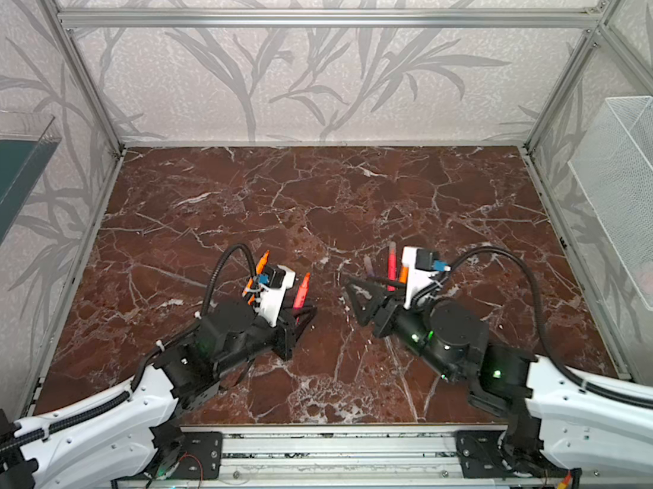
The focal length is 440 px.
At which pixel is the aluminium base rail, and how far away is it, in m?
(480, 459), 0.745 m
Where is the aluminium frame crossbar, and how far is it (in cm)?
(268, 18), 97.5 cm
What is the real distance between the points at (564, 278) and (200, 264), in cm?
81.7
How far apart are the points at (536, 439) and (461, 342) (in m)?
0.251
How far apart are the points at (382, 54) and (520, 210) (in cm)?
52.7
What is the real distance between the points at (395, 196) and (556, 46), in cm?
52.3
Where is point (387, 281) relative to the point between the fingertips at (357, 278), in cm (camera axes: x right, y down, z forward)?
5.1, 0.5, 0.0
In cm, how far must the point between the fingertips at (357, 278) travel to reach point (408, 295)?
10.8
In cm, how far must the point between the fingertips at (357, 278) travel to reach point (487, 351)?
22.1
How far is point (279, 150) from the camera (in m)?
1.231
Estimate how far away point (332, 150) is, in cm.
122.8
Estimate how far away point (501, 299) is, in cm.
94.5
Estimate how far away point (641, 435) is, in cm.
48.9
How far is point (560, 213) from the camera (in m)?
1.147
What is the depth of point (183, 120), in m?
1.221
